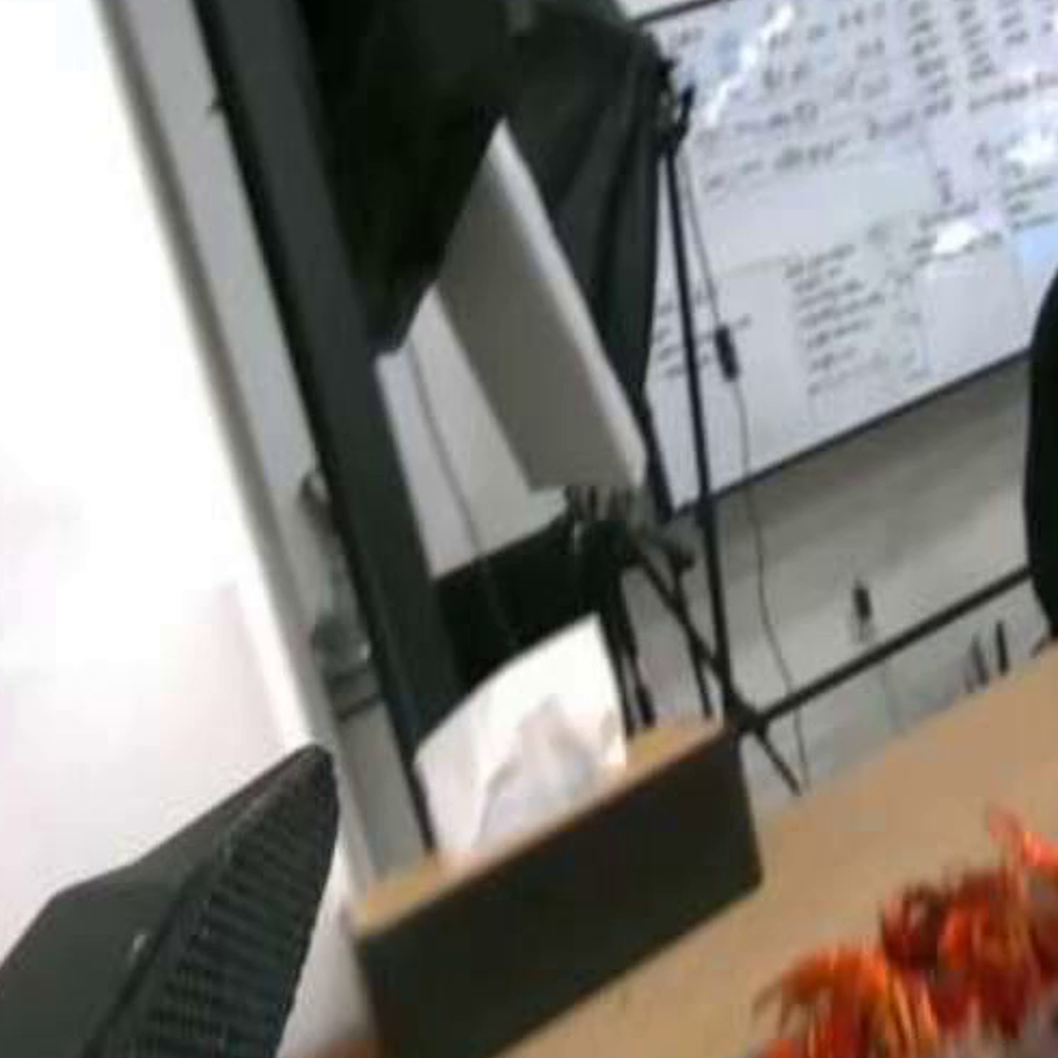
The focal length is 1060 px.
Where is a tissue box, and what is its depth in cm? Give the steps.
Pixel: (473, 951)
Edges: (374, 1010), (742, 772)
Size in the image = √((742 - 374)² + (1010 - 772)²) = 438 px
Real size ≈ 22.3 cm
Distance from the camera = focal length × real size / size in the image = 1060 × 22.3 / 438 = 54.0 cm
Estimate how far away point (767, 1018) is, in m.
0.491
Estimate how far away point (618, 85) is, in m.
1.349
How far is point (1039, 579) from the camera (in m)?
2.064
